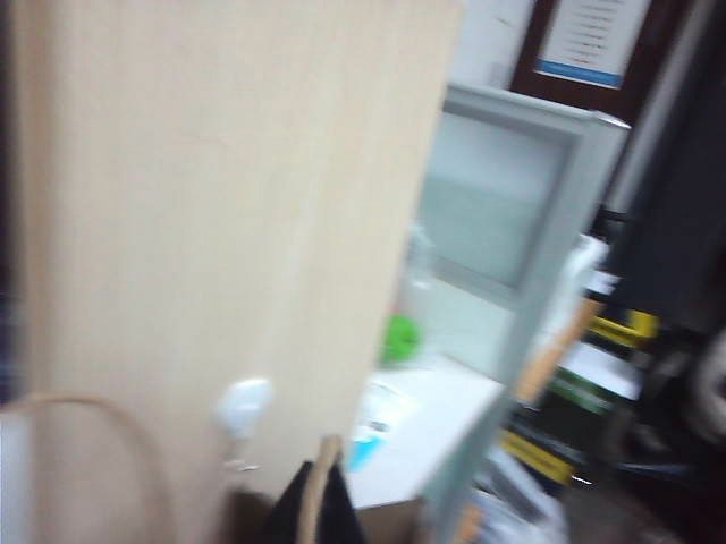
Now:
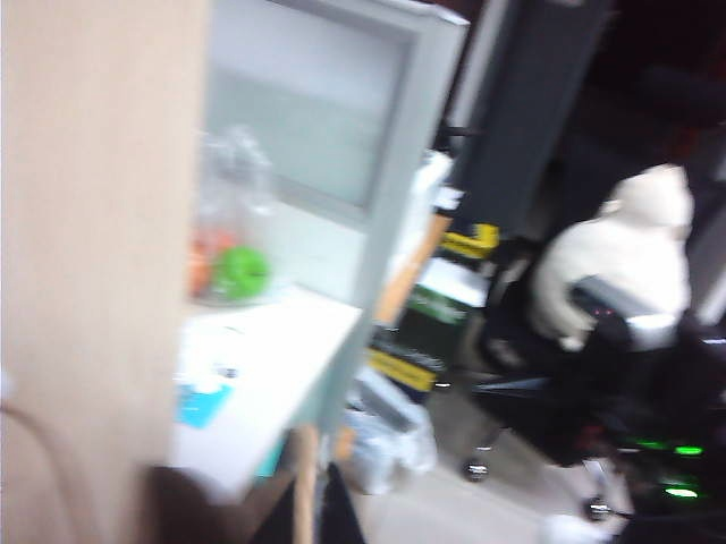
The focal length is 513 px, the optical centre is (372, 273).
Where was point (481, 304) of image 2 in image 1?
[632, 396]
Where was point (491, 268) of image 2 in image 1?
[646, 358]
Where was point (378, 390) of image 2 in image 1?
[509, 474]
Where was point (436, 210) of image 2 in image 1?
[588, 293]
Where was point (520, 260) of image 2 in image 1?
[681, 353]
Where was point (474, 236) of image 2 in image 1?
[629, 323]
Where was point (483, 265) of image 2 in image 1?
[637, 355]
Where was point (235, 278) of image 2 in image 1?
[391, 342]
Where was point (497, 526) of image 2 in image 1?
out of view
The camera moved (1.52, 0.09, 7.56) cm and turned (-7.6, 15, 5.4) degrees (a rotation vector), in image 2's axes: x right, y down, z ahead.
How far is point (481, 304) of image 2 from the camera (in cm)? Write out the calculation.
Same point in image 1: (632, 396)
Lens distortion: small
With the camera's turn undone = (632, 396) rotated by (7.6, -15, -5.4) degrees = (483, 302)
Parallax in x = 483 - 481 = 2 px, too small to triangulate
Estimated depth: about 152.3 cm
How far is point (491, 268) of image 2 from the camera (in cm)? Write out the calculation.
Same point in image 1: (646, 358)
Lens distortion: small
With the camera's turn undone = (646, 358) rotated by (7.6, -15, -5.4) degrees = (493, 267)
Parallax in x = 493 - 491 = 2 px, too small to triangulate
Estimated depth: about 169.8 cm
